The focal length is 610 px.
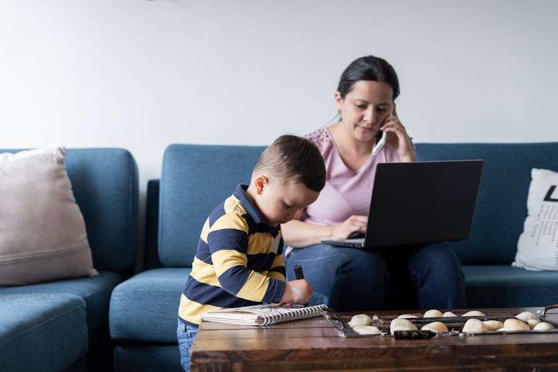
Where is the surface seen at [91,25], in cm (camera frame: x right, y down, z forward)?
(-80, -68, 259)

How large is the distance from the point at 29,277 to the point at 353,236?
1064 mm

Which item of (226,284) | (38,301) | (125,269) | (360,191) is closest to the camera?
(226,284)

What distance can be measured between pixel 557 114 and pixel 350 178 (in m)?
1.35

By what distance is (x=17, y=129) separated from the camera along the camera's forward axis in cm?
258

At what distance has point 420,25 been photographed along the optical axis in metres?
2.73

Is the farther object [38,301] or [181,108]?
[181,108]

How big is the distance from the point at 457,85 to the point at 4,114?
199cm

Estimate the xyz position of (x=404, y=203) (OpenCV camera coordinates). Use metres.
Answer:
(0.35, 0.05, 1.70)

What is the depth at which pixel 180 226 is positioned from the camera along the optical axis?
234 centimetres

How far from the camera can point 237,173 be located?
2.38 m

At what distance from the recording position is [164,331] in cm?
187

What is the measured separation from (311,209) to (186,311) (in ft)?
2.18

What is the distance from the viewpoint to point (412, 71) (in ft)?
8.96

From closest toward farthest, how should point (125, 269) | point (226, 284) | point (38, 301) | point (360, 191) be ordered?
point (226, 284) → point (38, 301) → point (360, 191) → point (125, 269)

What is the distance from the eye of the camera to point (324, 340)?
1037 mm

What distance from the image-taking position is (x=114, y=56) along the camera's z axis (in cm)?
261

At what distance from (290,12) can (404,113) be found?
68 cm

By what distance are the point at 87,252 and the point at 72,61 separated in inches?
35.4

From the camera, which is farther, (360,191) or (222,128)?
(222,128)

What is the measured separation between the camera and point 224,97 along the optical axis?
2654mm

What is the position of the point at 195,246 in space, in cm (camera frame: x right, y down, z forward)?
(-32, 23, 232)

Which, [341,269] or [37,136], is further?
[37,136]
